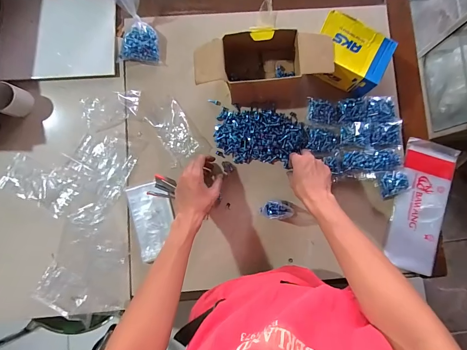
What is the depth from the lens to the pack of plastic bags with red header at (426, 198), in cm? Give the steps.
Opposite edges: (434, 143), (405, 270)
Actual span parallel to the image plane ≈ 28.1 cm
Span in pixels = √((434 - 405)² + (270 - 143)²) = 130 px
Focal length ≈ 290 px
Depth = focal length · actual span / span in pixels = 290 · 28.1 / 130 = 62.7 cm
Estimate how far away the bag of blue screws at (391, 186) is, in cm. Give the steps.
Opposite edges: (378, 187), (409, 180)
Actual span parallel to the image plane ≈ 6.7 cm
Span in pixels = √((409 - 378)² + (187 - 180)²) = 32 px
Depth = focal length · actual span / span in pixels = 290 · 6.7 / 32 = 60.7 cm
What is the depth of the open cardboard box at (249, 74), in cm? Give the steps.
Opposite edges: (194, 74), (333, 66)
Actual span parallel to the image plane ≈ 28.5 cm
Span in pixels = √((333 - 194)² + (74 - 66)²) = 139 px
Depth = focal length · actual span / span in pixels = 290 · 28.5 / 139 = 59.5 cm
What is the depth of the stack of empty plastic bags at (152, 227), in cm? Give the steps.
Opposite edges: (133, 186), (152, 262)
Actual span parallel to the image plane ≈ 16.2 cm
Span in pixels = √((152 - 133)² + (262 - 186)²) = 78 px
Depth = focal length · actual span / span in pixels = 290 · 16.2 / 78 = 60.2 cm
